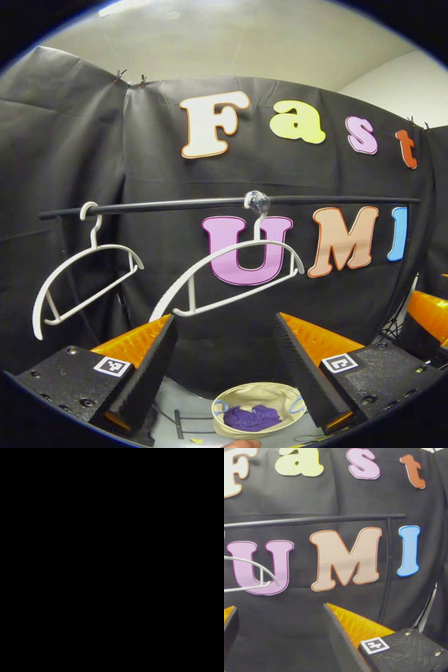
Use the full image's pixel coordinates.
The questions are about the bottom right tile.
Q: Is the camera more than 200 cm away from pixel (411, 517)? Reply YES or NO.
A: NO
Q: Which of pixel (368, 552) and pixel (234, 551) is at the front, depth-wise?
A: pixel (234, 551)
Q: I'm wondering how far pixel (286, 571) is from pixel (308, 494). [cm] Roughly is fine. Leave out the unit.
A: 41
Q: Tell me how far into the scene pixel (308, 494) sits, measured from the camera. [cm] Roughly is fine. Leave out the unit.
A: 67
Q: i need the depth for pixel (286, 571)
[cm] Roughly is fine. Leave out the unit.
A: 68
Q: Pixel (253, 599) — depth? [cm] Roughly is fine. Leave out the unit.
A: 65
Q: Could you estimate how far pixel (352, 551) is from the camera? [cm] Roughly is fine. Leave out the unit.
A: 73
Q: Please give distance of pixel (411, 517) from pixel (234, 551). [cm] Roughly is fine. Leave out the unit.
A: 94
